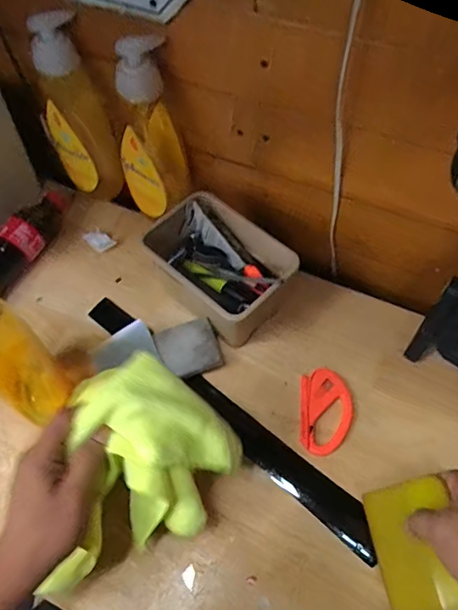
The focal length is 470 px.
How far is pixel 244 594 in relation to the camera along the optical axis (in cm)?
43.4

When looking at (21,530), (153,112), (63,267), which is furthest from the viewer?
(63,267)

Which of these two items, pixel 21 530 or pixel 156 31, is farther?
pixel 156 31

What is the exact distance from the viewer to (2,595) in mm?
322

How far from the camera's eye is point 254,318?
58.2 centimetres

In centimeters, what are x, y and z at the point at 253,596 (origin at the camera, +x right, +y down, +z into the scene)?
(2.3, 27.5, 43.3)

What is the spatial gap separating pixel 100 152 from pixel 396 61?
36.8 centimetres

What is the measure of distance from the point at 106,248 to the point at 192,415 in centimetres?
33.6

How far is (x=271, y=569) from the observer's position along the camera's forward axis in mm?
444

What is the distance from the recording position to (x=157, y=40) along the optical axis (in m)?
0.487

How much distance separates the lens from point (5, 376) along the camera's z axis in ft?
1.727

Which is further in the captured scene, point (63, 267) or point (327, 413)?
point (63, 267)

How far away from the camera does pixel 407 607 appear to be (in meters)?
0.364

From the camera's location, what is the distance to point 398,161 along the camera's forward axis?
0.505 m

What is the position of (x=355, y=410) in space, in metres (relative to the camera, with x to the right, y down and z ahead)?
(0.141, 0.118, 0.520)

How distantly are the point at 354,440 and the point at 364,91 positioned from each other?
0.354 meters

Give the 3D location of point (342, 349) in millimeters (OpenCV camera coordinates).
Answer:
(138, 55, 575)

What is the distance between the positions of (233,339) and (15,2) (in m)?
0.457

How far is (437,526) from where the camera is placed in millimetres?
336

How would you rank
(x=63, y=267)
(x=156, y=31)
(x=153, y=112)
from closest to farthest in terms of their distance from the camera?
(x=156, y=31) < (x=153, y=112) < (x=63, y=267)

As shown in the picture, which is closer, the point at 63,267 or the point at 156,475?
the point at 156,475

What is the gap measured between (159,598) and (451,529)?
27.0 cm

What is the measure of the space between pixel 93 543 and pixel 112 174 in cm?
46.0
